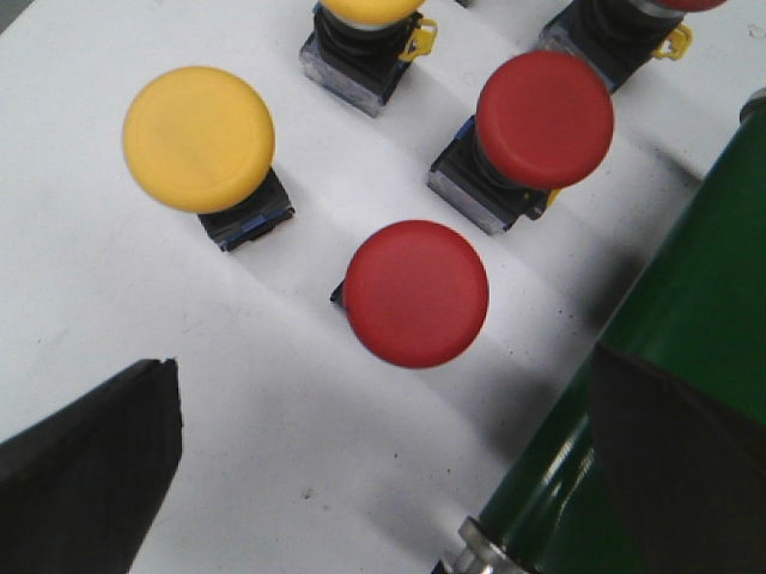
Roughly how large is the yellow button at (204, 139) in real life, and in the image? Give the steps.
Physical size ≈ 3.8 cm
Edges: (123, 139), (274, 139)
Size in the image = 274 - 123 = 151 px
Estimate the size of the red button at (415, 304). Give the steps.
Physical size ≈ 3.8 cm
Edges: (415, 220), (415, 367)
Size in the image = 367 - 220 = 147 px
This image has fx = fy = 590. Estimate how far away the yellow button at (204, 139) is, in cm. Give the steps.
Depth = focal length · physical size / size in the image = 590 · 3.8 / 151 = 14.8 cm
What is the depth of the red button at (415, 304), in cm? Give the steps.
Depth = focal length · physical size / size in the image = 590 · 3.8 / 147 = 15.3 cm
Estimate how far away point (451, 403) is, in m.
0.222
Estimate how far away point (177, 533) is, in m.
0.209
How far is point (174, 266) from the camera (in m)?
0.220
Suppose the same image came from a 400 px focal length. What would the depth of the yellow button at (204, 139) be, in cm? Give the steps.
Depth = focal length · physical size / size in the image = 400 · 3.8 / 151 = 10.1 cm
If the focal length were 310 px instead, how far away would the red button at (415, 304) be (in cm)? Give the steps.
Depth = focal length · physical size / size in the image = 310 · 3.8 / 147 = 8.0 cm
